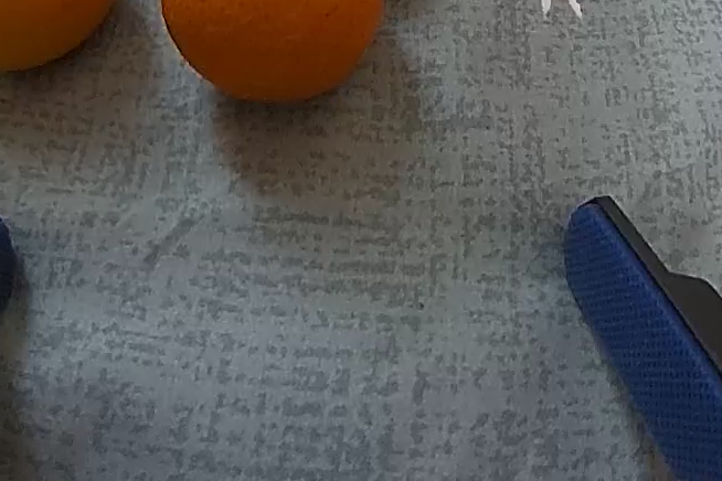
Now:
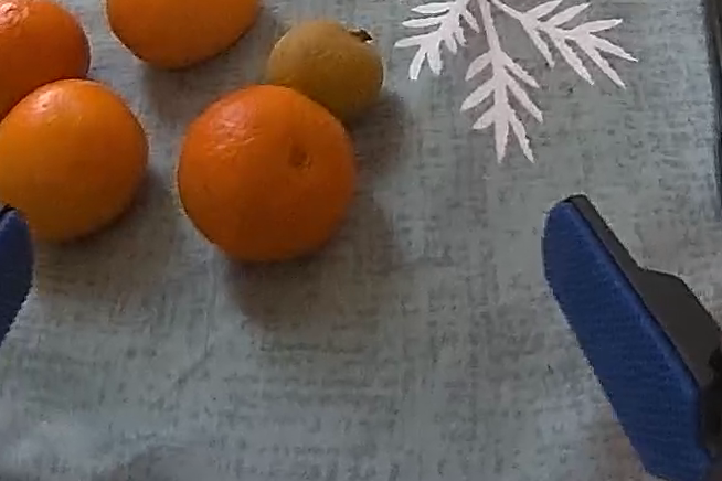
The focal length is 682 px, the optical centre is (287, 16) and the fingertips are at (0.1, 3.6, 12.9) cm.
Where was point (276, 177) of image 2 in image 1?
out of view
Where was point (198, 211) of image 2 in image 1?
[186, 28]
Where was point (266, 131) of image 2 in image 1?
out of view
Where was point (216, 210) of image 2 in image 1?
[213, 24]
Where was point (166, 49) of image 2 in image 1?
out of view
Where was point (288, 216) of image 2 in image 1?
[301, 42]
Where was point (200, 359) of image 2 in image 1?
[176, 229]
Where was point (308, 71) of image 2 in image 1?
out of view
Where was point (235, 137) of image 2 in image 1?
out of view
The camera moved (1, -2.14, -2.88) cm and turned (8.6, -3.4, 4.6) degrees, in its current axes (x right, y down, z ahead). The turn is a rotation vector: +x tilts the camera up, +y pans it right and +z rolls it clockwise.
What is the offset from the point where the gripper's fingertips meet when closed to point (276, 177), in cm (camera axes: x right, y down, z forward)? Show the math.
Match in image 1: out of view, so can't triangulate
Depth by eye ~ 13.6 cm
Right of the camera = (x - centre x) * depth / focal length = (276 - 287) * 13.6 / 682 = -0.2 cm
Down from the camera = (y - centre y) * depth / focal length = (177 - 16) * 13.6 / 682 = 3.2 cm
Offset = (right, down, depth) - fingertips = (-0.2, 3.2, 13.6) - (0.1, 3.6, 12.9) = (-0.3, -0.4, 0.7) cm
Between the fingers? maybe
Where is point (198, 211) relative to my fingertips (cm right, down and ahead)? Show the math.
Match in image 1: (186, 28)
Lens distortion: too large to triangulate
Depth by eye ~ 13.9 cm
Right of the camera ~ -1.9 cm
Down from the camera ~ 4.1 cm
Offset = (right, down, depth) - fingertips = (-1.9, 4.1, 13.9) - (0.1, 3.6, 12.9) = (-2.0, 0.5, 1.0) cm
Between the fingers? maybe
